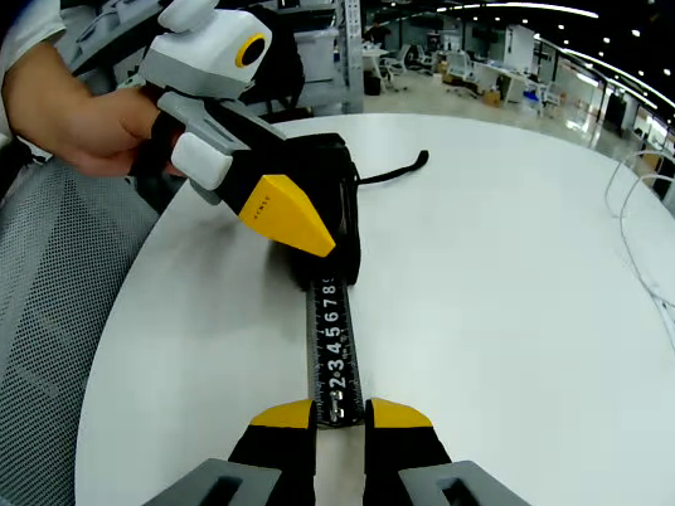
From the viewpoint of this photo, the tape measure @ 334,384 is 114 millimeters away.
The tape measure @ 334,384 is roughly 23 millimeters across.
